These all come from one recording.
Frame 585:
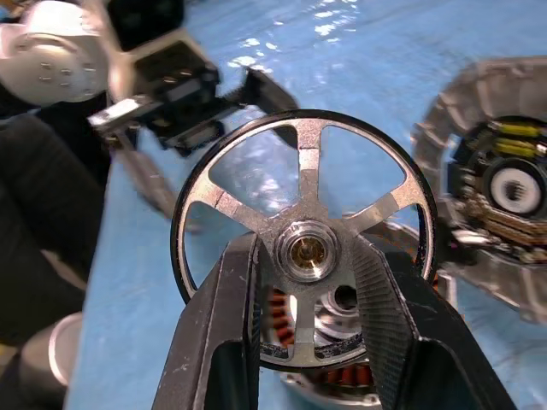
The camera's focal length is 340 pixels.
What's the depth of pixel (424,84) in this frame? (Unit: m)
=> 0.310 m
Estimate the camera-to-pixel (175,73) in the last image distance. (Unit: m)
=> 0.180 m
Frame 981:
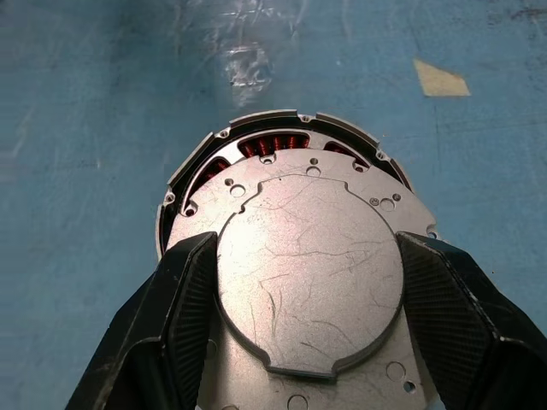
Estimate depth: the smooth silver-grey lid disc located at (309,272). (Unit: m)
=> 0.092 m
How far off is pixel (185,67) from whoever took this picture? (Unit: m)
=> 0.200 m
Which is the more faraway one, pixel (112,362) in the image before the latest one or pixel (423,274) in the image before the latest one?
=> Pixel (112,362) in the image before the latest one
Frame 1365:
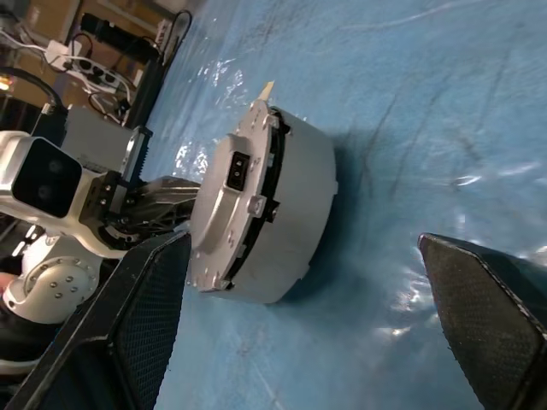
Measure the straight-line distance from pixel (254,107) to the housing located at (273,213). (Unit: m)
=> 0.054 m
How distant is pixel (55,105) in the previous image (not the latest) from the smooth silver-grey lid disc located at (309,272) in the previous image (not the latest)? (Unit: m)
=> 0.184 m
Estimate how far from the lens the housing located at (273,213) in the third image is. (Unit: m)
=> 0.122 m
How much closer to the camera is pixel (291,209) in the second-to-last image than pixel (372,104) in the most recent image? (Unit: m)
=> 0.055 m
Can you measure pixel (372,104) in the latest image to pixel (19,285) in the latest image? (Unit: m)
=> 0.307 m
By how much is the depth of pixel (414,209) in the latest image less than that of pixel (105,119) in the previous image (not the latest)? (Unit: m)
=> 0.064 m
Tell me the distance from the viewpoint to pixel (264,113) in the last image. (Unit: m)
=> 0.134 m
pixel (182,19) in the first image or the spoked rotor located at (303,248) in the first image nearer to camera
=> The spoked rotor located at (303,248) in the first image
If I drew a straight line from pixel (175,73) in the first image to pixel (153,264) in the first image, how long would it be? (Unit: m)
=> 0.138 m
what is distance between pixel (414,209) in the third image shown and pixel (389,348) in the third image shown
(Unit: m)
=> 0.049 m
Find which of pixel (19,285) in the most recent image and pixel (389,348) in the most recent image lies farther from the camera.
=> Pixel (19,285) in the most recent image
